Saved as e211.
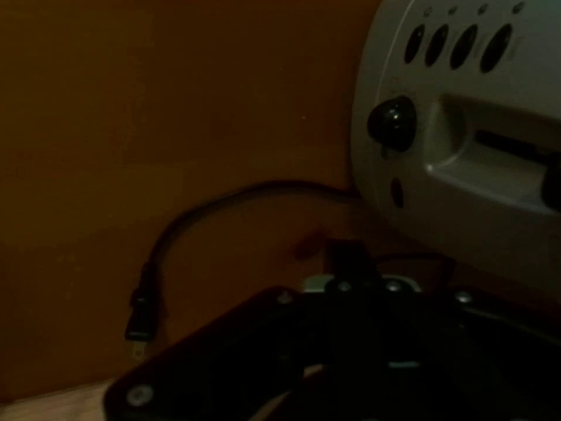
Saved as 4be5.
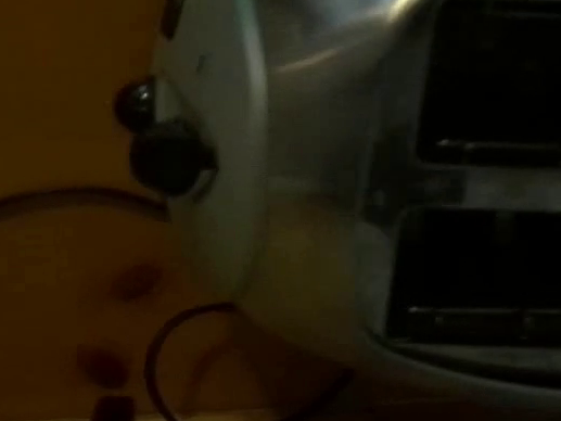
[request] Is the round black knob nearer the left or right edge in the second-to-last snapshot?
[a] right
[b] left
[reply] [a] right
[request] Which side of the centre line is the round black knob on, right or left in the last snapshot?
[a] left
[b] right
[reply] [a] left
